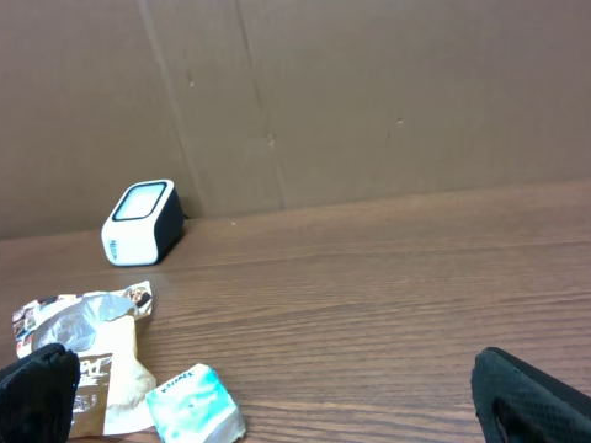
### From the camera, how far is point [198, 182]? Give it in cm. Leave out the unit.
67.4

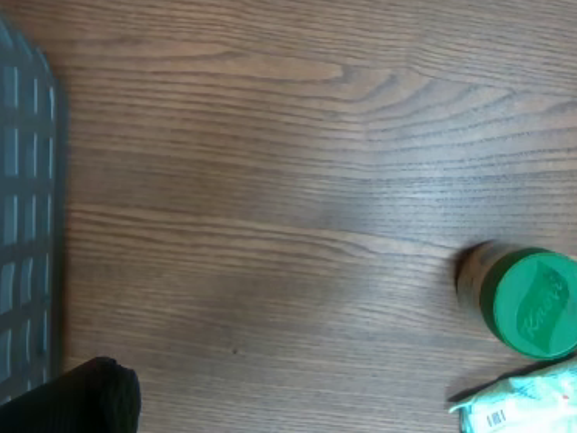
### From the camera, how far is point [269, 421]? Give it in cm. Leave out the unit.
38.2

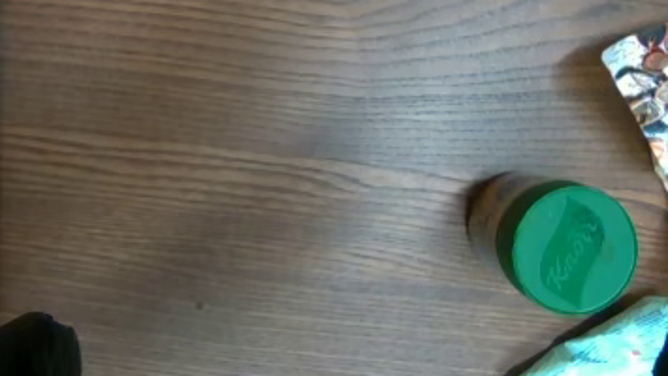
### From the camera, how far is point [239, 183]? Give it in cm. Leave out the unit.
37.5

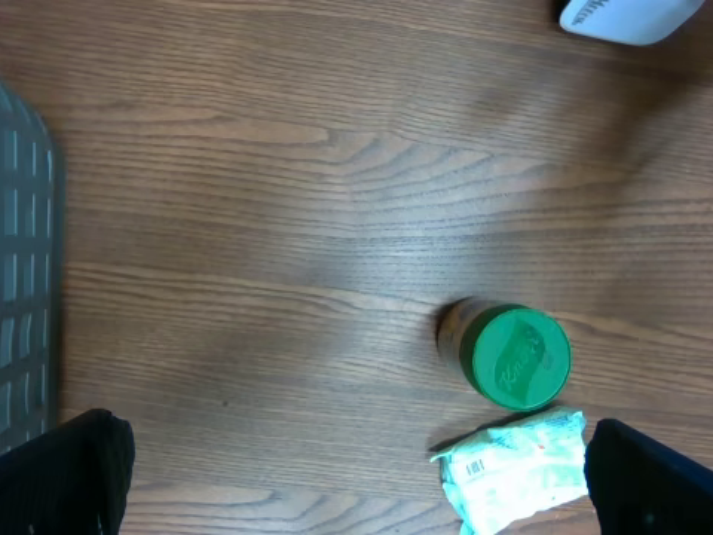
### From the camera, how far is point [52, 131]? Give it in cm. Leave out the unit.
35.3

